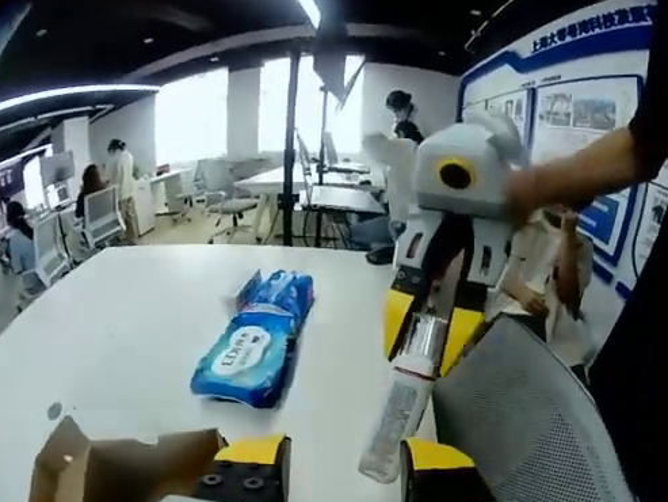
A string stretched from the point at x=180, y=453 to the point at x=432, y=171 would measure 32.1 centimetres.
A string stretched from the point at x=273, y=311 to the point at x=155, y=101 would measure 502.2 centimetres.
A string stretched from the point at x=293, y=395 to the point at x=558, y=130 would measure 221.5 centimetres.
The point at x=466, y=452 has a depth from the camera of 25.3 centimetres.
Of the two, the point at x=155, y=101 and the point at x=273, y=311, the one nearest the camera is the point at x=273, y=311.
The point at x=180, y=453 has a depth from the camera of 18.7 centimetres.
